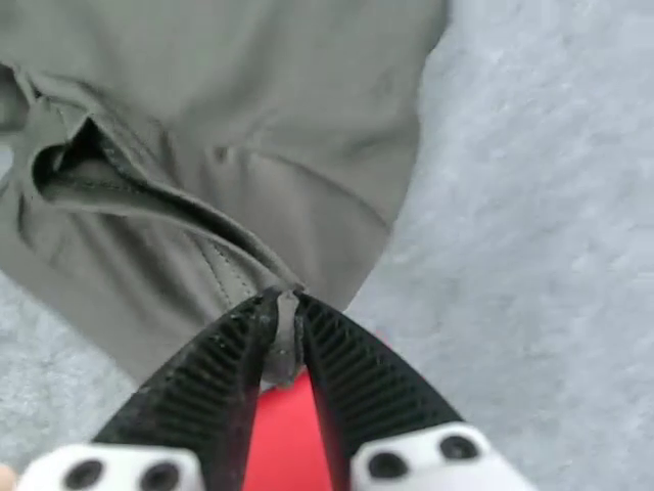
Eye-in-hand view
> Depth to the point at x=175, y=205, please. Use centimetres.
about 19.6 centimetres
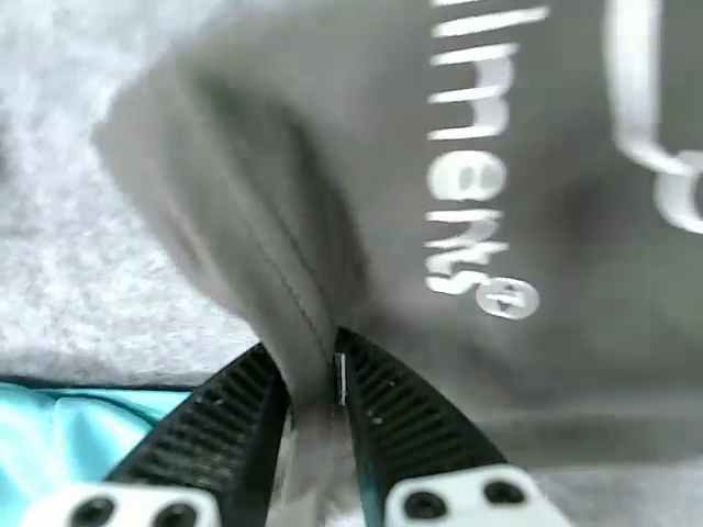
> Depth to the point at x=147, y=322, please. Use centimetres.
about 15.5 centimetres
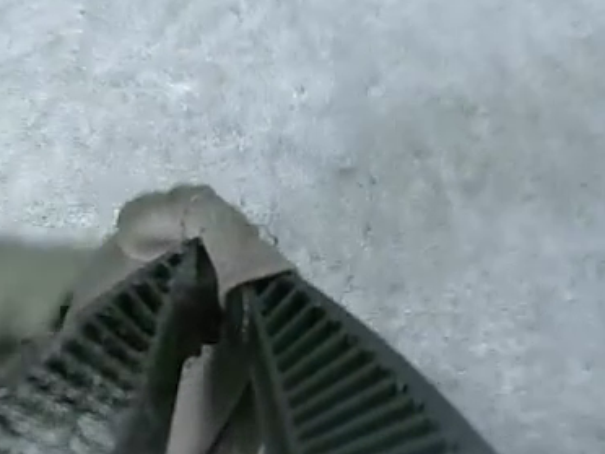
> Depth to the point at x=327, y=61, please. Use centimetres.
about 33.7 centimetres
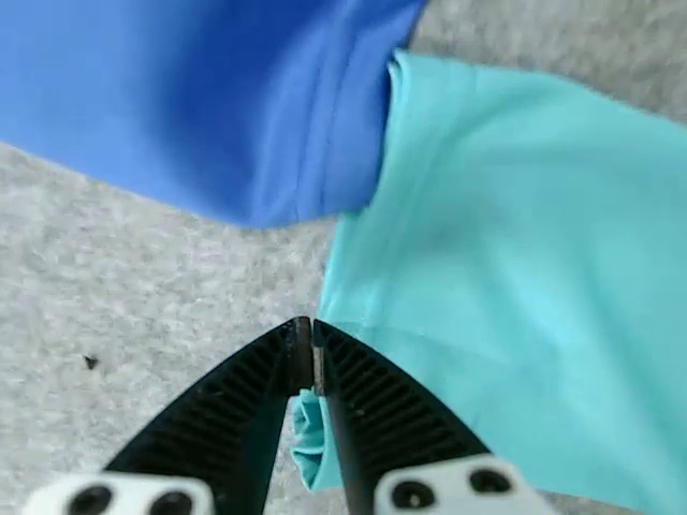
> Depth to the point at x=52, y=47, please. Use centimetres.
about 9.5 centimetres
